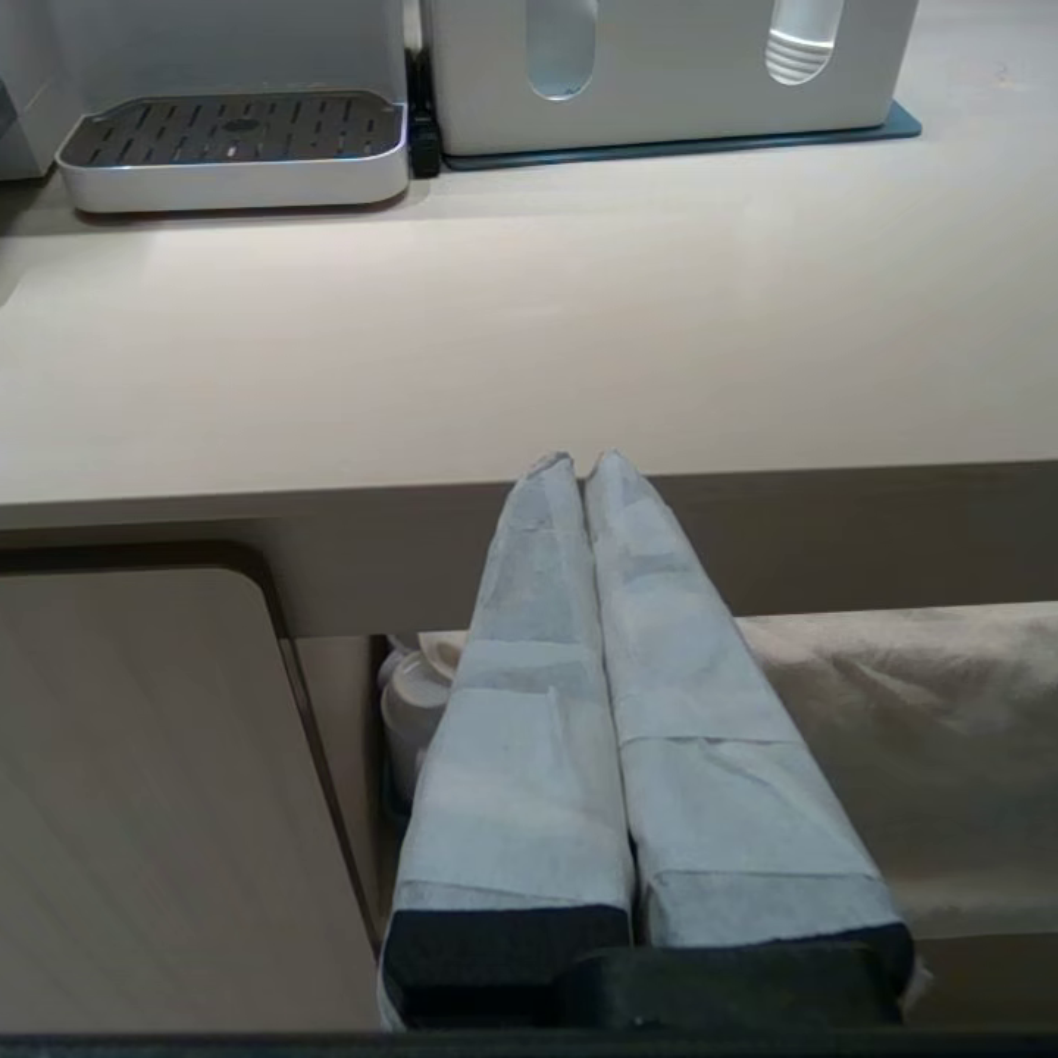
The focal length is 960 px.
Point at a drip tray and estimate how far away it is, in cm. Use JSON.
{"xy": [279, 149], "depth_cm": 51.9}
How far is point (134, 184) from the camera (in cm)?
50.9
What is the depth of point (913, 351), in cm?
43.1
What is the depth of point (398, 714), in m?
0.694
